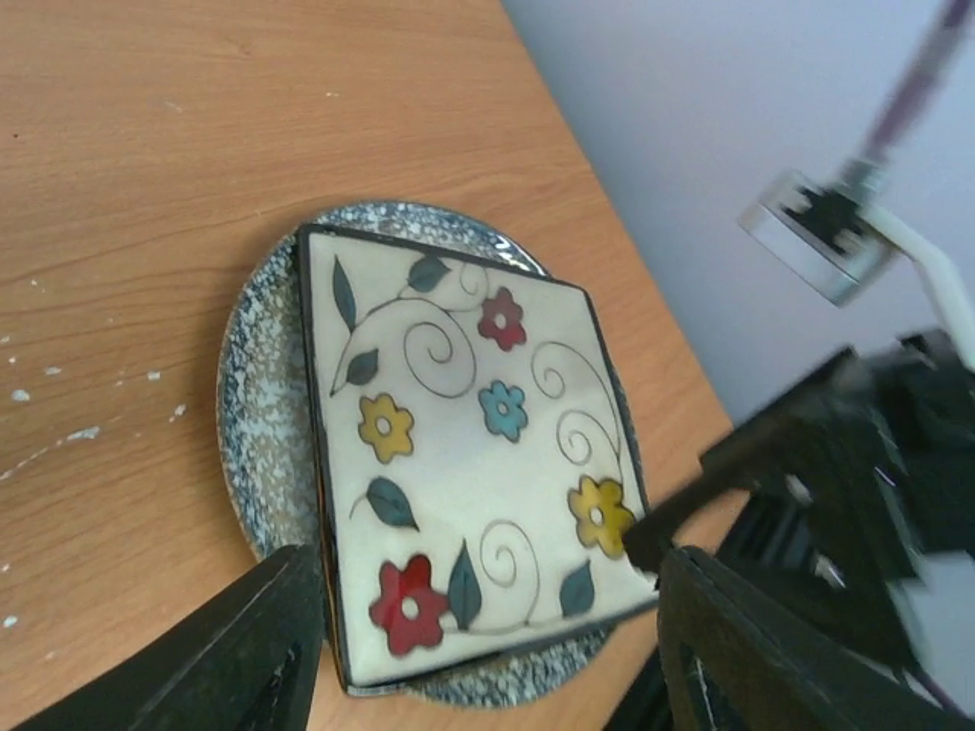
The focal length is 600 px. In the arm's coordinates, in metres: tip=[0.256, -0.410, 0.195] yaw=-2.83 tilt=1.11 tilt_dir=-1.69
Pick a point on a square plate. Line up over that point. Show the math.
Square plate: pixel (482, 483)
Where the gripper would land: (176, 648)
Gap right in the image ~ 0.123 m
Gap up in the image ~ 0.082 m
Image right, in the arm's axes = (cos(yaw), sin(yaw)) = (cos(-2.83), sin(-2.83)) = (-0.952, -0.307)
Image up, in the arm's axes = (-sin(yaw), cos(yaw)) = (0.307, -0.952)
Move = gap right * image right + gap up * image up = 0.123 * (-0.952, -0.307) + 0.082 * (0.307, -0.952) = (-0.092, -0.116) m
Goal = tip + move = (0.256, -0.410) + (-0.092, -0.116) = (0.164, -0.526) m
Distance to move = sqrt((-0.092)**2 + (-0.116)**2) = 0.148 m
Lined up to begin with (within 0.02 m)? 0.148 >= 0.02, so no
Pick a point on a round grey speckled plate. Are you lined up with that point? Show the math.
Round grey speckled plate: pixel (262, 389)
Where the gripper would land: (176, 648)
Gap right in the image ~ 0.007 m
Gap up in the image ~ 0.103 m
Image right, in the arm's axes = (cos(yaw), sin(yaw)) = (cos(-2.83), sin(-2.83)) = (-0.952, -0.307)
Image up, in the arm's axes = (-sin(yaw), cos(yaw)) = (0.307, -0.952)
Move = gap right * image right + gap up * image up = 0.007 * (-0.952, -0.307) + 0.103 * (0.307, -0.952) = (0.025, -0.100) m
Goal = tip + move = (0.256, -0.410) + (0.025, -0.100) = (0.281, -0.510) m
Distance to move = sqrt(0.025**2 + (-0.100)**2) = 0.103 m
Lined up (within 0.02 m)? 0.103 >= 0.02, so no
